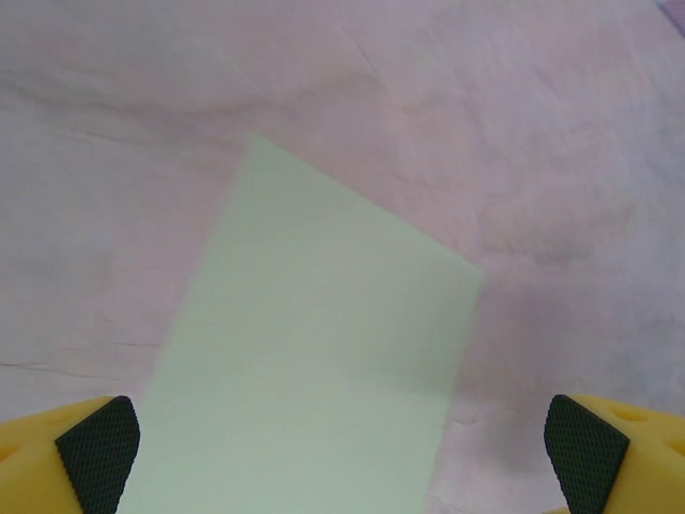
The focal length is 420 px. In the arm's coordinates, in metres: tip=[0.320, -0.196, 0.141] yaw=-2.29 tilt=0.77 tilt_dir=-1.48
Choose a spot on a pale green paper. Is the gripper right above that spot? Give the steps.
Pale green paper: pixel (301, 390)
Spot straight below the gripper: (190, 350)
Error right in the image ≈ 0.058 m
Error up in the image ≈ -0.027 m
Image right, in the arm's axes = (cos(yaw), sin(yaw)) = (cos(-2.29), sin(-2.29)) = (-0.659, -0.752)
Image up, in the arm's axes = (-sin(yaw), cos(yaw)) = (0.752, -0.659)
Move = error right * image right + error up * image up = 0.058 * (-0.659, -0.752) + (-0.027) * (0.752, -0.659) = (-0.059, -0.026) m
Target = tip + move = (0.320, -0.196) + (-0.059, -0.026) = (0.261, -0.222) m
Distance to move = sqrt((-0.059)^2 + (-0.026)^2) = 0.064 m
Lined up (within 0.02 m)? 0.064 >= 0.02, so no
